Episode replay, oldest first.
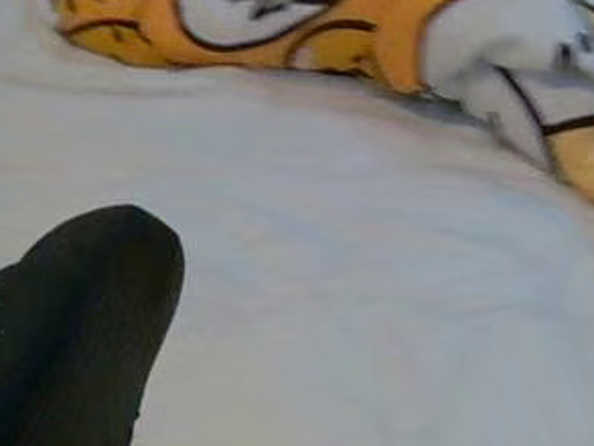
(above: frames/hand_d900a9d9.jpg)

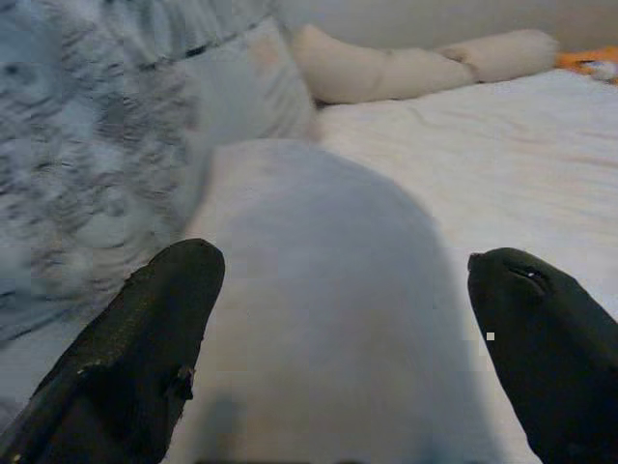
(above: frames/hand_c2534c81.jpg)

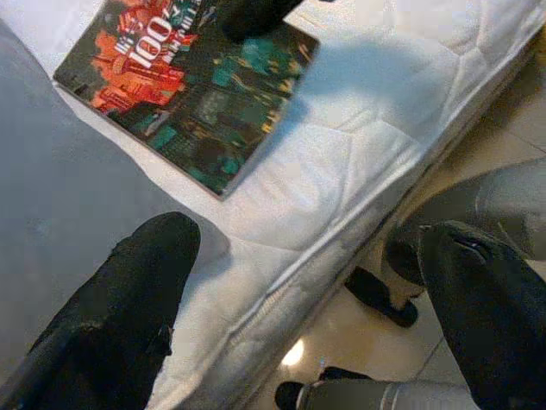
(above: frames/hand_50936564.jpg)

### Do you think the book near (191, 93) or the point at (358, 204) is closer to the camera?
The nearer one is the book near (191, 93).

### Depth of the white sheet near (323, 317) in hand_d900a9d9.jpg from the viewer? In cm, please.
The depth is 38.2 cm.

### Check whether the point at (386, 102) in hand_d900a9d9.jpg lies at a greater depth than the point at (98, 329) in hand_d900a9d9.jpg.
Yes

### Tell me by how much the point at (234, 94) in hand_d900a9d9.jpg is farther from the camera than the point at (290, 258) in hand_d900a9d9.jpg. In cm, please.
My estimate is 13.7 cm.

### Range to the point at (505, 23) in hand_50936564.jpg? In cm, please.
Looks like 47.0 cm.

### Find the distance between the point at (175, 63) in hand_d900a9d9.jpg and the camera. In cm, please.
60.5 cm or so.

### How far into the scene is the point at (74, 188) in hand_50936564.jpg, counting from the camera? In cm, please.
The point at (74, 188) in hand_50936564.jpg sits about 18.2 cm away.

